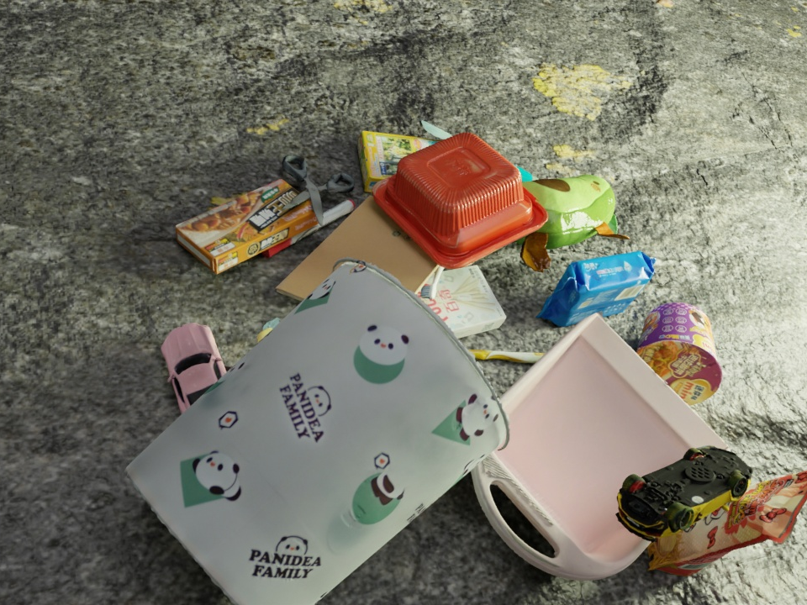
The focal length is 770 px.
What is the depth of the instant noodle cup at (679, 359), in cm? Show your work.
Edges: (649, 313), (720, 384)
Real size across the view ≈ 12.8 cm
Size in the image = √((720 - 649)² + (384 - 313)²) = 100 px
Depth = focal length × real size / size in the image = 770 × 12.8 / 100 = 98.6 cm
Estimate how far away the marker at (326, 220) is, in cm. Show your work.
Edges: (263, 254), (355, 202)
Real size across the view ≈ 13.1 cm
Size in the image = √((355 - 263)² + (254 - 202)²) = 106 px
Depth = focal length × real size / size in the image = 770 × 13.1 / 106 = 95.2 cm
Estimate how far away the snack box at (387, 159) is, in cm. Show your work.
Edges: (365, 192), (432, 139)
Real size across the view ≈ 11.7 cm
Size in the image = √((432 - 365)² + (192 - 139)²) = 85 px
Depth = focal length × real size / size in the image = 770 × 11.7 / 85 = 106.0 cm
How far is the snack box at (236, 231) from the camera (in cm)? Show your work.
Edges: (195, 256), (309, 203)
Real size across the view ≈ 14.7 cm
Size in the image = √((309 - 195)² + (256 - 203)²) = 126 px
Depth = focal length × real size / size in the image = 770 × 14.7 / 126 = 89.8 cm
